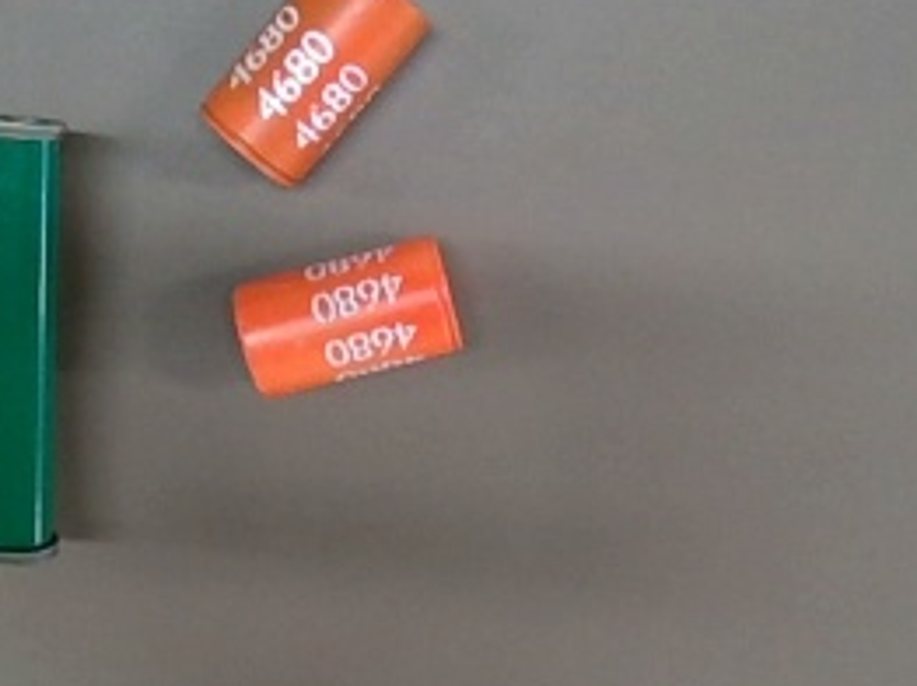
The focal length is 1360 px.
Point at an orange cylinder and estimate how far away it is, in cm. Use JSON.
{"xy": [344, 33], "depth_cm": 47.7}
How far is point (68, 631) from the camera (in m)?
0.588
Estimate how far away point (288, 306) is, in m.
0.511
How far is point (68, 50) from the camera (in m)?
0.511
